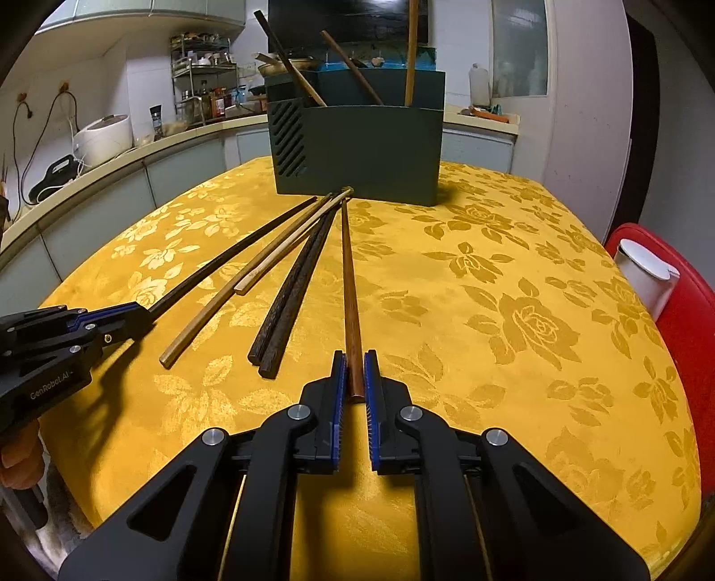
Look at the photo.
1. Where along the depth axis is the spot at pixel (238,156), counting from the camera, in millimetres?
1024 millimetres
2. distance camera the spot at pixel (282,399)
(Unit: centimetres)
11.7 centimetres
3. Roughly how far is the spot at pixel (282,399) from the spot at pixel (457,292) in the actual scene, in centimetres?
12.7 centimetres
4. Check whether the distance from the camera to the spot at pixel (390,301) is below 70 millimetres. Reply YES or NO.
NO
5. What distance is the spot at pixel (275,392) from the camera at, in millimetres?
120 millimetres
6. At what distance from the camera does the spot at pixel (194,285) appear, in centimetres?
18.5 centimetres
